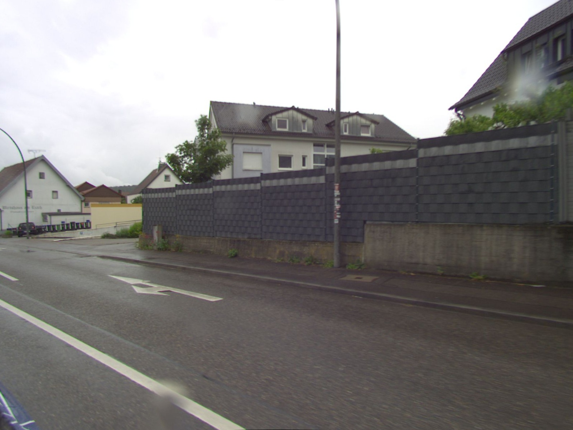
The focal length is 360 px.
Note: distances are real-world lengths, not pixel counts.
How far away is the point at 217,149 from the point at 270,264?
24.3ft

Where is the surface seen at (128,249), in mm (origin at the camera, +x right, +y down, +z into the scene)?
(-7873, 1694, 17698)

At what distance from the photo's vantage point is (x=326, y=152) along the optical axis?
91.2ft

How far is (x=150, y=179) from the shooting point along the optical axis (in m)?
66.4

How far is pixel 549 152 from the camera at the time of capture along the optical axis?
6.51 m

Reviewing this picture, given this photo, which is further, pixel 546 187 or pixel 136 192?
pixel 136 192

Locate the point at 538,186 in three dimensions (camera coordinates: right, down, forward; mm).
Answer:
(4635, -514, 6634)

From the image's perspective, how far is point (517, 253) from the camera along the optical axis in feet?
22.2

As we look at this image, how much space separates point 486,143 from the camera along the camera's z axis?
7.14m

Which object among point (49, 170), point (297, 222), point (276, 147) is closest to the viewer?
point (297, 222)

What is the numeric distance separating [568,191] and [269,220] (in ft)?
23.9

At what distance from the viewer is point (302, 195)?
1028 centimetres

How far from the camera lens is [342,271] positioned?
909 centimetres

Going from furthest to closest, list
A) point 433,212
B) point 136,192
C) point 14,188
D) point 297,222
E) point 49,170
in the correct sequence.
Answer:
point 136,192, point 49,170, point 14,188, point 297,222, point 433,212

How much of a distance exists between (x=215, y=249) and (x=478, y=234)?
27.9 feet

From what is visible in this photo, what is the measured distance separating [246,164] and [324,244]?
1678 centimetres

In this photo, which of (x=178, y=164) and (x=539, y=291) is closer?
(x=539, y=291)

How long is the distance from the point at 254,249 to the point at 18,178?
5041 centimetres

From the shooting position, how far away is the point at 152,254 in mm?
14577

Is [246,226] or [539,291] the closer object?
[539,291]

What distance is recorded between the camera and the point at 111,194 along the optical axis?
54.8 metres

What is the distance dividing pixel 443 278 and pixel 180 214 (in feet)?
34.0

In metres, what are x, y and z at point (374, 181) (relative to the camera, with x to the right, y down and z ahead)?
(2.16, -0.80, 8.80)
